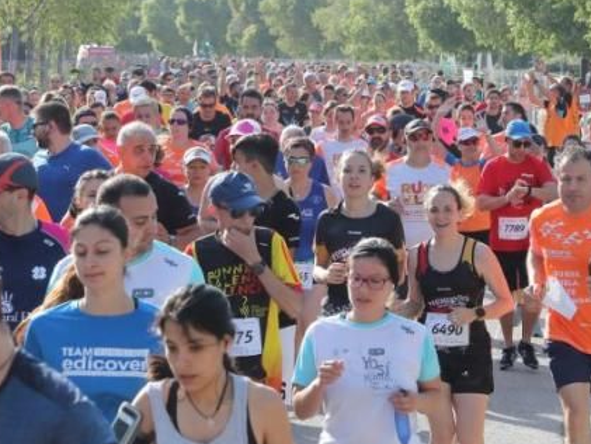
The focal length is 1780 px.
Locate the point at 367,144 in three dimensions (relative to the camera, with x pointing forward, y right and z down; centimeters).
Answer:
(1535, 62, -67)

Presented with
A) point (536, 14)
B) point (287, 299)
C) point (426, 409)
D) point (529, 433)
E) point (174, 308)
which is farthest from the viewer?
point (536, 14)

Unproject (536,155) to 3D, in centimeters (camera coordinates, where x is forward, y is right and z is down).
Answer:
(1257, 170, -47)

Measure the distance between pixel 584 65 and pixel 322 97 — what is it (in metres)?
41.2

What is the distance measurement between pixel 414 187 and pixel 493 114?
9.80m

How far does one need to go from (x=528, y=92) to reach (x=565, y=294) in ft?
79.9

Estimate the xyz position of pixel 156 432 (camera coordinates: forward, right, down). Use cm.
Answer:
(519, -40, 61)

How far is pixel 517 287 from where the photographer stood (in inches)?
502

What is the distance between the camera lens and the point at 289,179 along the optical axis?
11.8 metres

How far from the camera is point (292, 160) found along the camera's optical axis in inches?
450

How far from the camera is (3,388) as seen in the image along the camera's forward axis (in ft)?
11.3

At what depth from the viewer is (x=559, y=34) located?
2598 inches

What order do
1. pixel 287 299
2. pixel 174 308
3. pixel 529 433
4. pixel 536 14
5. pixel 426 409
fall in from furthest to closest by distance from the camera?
pixel 536 14 → pixel 529 433 → pixel 287 299 → pixel 426 409 → pixel 174 308

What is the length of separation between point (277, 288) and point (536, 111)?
29.1m

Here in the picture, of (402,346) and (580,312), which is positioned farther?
(580,312)

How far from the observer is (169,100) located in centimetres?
2461

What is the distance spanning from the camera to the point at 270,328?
8.16 m

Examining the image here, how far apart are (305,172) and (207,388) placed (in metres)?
6.47

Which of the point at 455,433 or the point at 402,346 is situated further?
the point at 455,433

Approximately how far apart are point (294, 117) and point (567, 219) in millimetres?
14708

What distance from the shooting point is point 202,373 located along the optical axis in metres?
5.09

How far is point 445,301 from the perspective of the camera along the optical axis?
8851 mm

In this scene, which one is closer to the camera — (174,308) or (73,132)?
(174,308)
